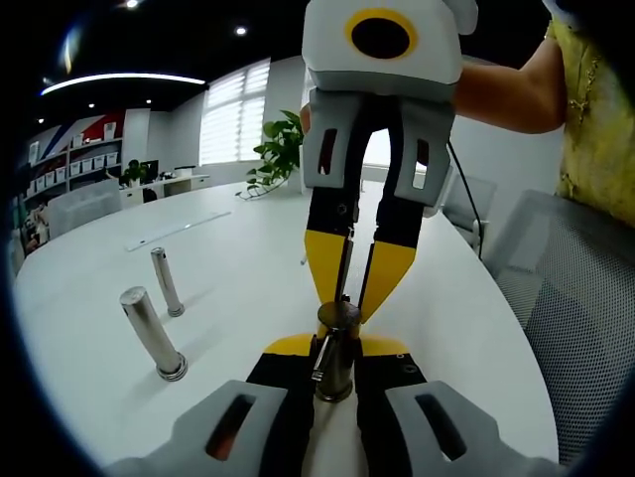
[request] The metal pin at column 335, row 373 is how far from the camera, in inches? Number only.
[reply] 3.5
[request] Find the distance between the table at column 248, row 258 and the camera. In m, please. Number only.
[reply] 0.269
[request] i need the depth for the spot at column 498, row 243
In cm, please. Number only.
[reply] 27.2
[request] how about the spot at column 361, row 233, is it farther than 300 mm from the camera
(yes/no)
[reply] Yes
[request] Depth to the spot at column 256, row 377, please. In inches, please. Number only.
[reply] 2.6
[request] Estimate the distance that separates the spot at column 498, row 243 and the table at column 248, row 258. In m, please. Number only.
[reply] 0.394
